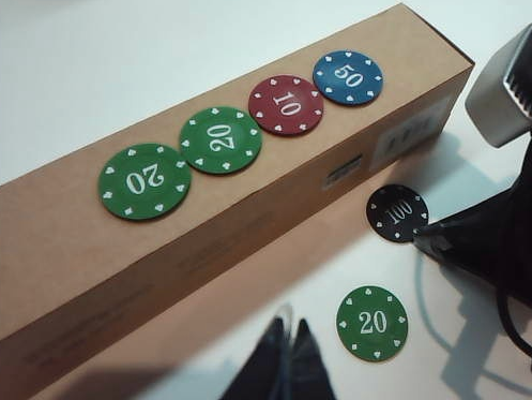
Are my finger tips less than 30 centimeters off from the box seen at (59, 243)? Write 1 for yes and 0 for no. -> 1
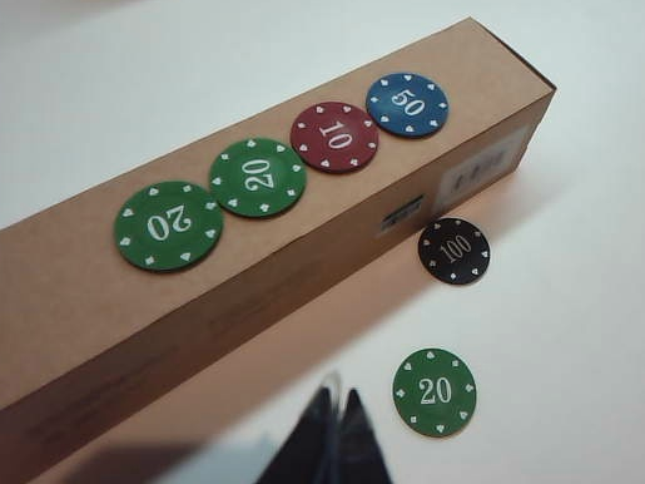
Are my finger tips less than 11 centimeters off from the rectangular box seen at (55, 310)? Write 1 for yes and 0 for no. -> 0
